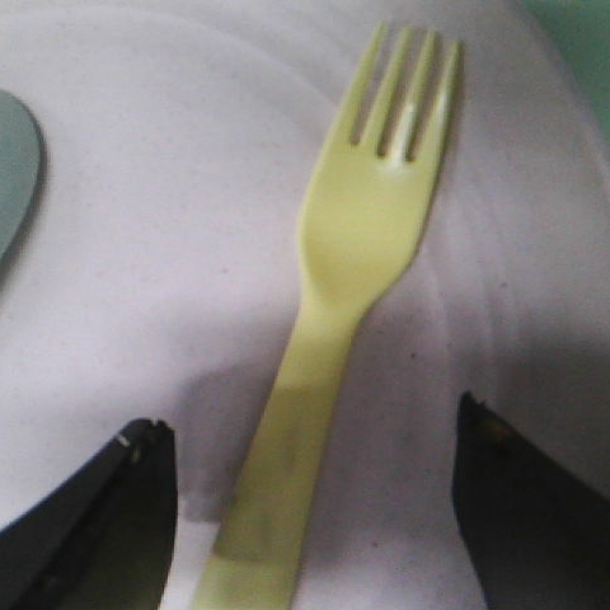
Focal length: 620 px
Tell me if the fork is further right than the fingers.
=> Yes.
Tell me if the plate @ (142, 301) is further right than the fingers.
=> No.
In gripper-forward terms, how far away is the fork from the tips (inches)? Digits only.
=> 1.3
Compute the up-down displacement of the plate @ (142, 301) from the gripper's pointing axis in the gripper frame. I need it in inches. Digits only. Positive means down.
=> -0.7
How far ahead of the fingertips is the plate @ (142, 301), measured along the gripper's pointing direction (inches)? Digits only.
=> 1.3
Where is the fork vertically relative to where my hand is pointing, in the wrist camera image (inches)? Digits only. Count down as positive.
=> -1.7
